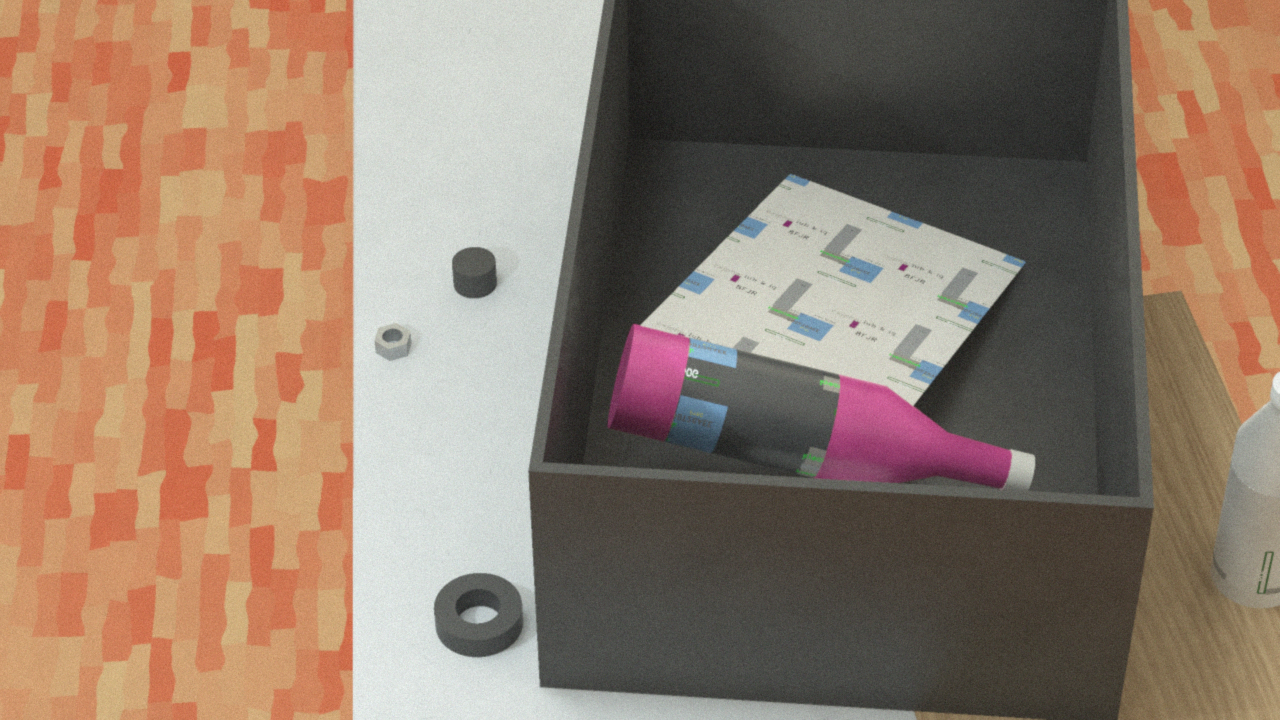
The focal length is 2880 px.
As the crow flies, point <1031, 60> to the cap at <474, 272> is 0.48 m.
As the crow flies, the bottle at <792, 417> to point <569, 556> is 0.20 m.
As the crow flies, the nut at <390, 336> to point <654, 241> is 0.23 m.
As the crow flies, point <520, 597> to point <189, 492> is 1.23 m.
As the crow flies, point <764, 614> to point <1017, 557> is 0.18 m.
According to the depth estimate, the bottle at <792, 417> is 2.01 m from the camera.
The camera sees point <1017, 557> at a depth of 1.87 m.
